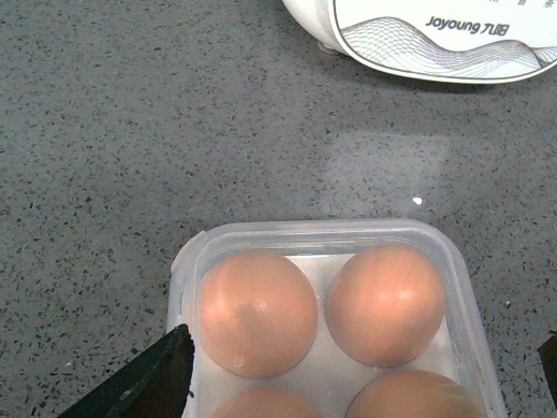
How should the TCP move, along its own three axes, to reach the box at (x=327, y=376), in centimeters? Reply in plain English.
The TCP reaches the box at (x=327, y=376) after a tool-frame translation of 0.9 cm left, 4.5 cm down and 3.2 cm forward.
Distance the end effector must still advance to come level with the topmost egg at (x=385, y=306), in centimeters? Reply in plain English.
Projected onto the approach axis, the distance from the fingertips to the topmost egg at (x=385, y=306) comes to 3.5 cm.
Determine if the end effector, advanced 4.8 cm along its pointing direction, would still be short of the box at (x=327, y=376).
No.
